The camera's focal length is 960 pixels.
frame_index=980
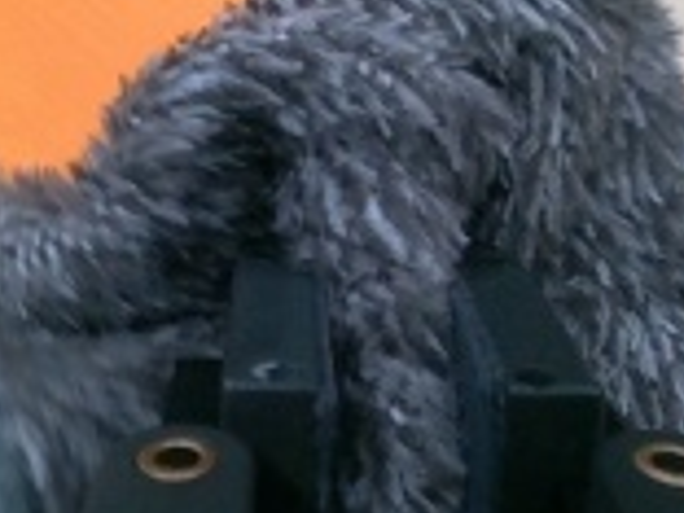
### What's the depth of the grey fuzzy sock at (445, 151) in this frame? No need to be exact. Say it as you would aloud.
Nine centimetres.

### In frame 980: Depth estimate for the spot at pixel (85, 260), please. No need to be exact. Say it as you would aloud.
Nine centimetres.

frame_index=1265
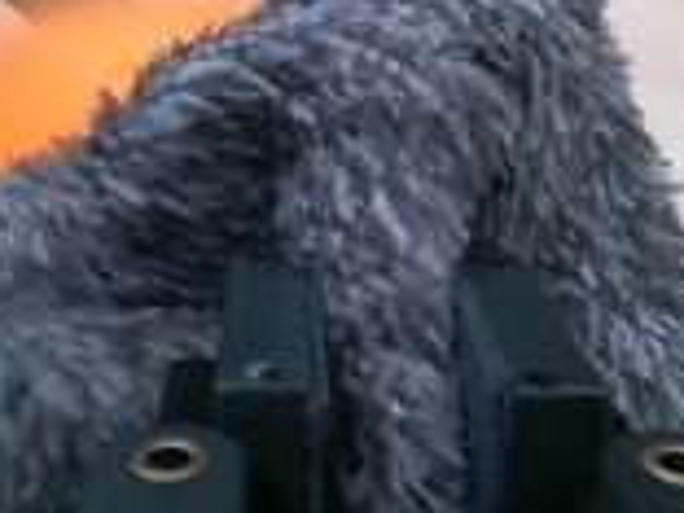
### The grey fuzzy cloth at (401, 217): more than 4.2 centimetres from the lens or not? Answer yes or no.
Yes.

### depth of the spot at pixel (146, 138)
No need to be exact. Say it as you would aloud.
Nine centimetres.

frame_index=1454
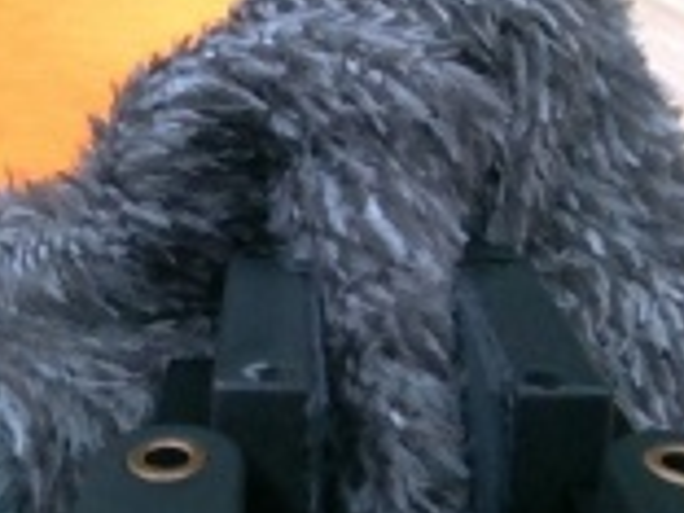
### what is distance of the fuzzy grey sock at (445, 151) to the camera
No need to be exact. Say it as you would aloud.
Nine centimetres.

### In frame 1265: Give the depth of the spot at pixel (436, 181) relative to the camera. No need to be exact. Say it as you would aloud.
Nine centimetres.

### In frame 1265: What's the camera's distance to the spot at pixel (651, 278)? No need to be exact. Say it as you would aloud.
Eleven centimetres.

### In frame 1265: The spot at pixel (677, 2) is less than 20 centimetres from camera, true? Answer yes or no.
No.

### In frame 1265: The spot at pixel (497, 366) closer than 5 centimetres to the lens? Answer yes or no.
No.

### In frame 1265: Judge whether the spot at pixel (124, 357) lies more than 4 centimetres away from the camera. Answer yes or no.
Yes.

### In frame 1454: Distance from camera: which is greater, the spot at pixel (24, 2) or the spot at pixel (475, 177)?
The spot at pixel (24, 2).

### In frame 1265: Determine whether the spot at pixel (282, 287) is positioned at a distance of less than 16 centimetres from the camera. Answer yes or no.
Yes.

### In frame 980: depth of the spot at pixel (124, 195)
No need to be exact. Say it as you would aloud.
Nine centimetres.

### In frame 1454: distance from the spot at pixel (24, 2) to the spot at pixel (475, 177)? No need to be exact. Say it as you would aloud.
Eight centimetres.

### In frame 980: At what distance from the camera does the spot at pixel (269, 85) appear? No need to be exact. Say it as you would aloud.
Nine centimetres.

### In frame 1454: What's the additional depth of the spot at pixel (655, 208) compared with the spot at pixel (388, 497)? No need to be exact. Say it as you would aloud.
Two centimetres.

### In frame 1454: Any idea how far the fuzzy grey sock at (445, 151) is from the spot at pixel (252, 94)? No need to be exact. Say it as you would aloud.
Two centimetres.

